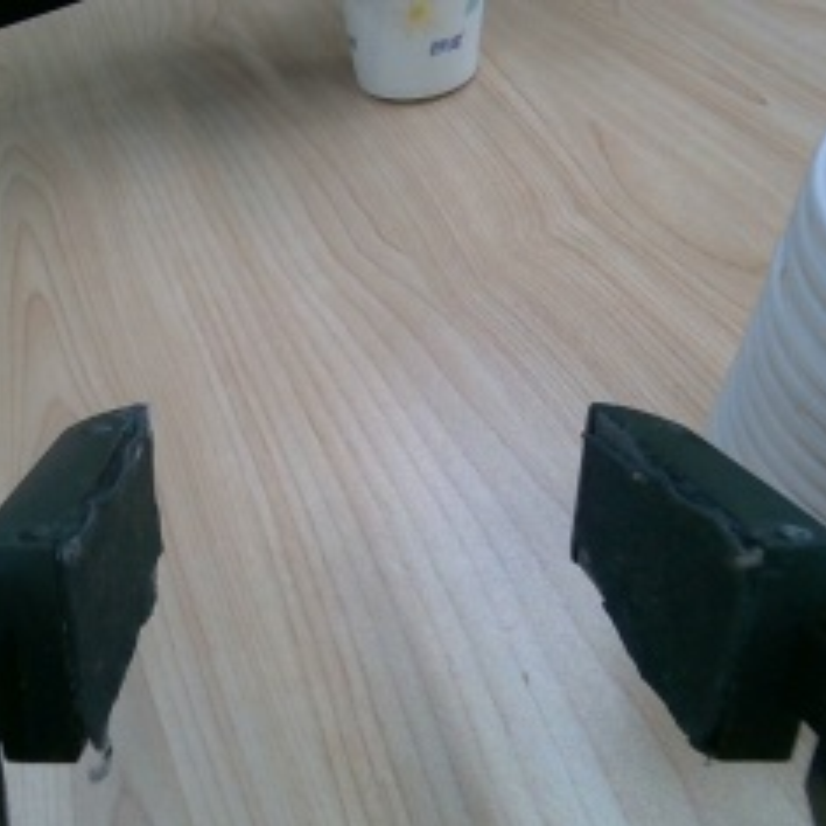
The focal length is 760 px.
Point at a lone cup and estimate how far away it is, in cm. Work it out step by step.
Position in the image: (414, 43)
Edges: (351, 50), (481, 50)
Size in the image = 481 − 351 = 130 px
Real size ≈ 5.4 cm
Distance from the camera = focal length × real size ÷ size in the image = 760 × 5.4 ÷ 130 = 31.6 cm
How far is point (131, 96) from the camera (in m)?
0.37
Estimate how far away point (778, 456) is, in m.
0.12
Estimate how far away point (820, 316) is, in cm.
10.7
